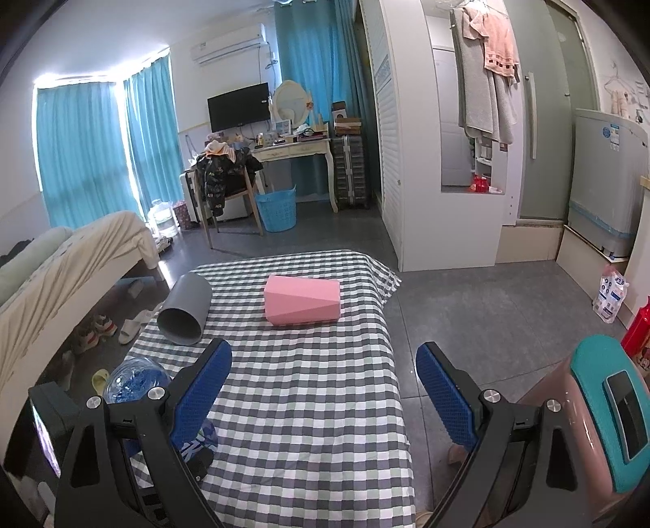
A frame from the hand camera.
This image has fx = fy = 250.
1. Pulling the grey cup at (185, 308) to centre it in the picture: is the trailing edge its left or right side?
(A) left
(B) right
(A)
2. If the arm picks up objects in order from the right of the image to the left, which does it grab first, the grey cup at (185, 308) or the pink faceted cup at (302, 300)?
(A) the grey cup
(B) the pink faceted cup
(B)
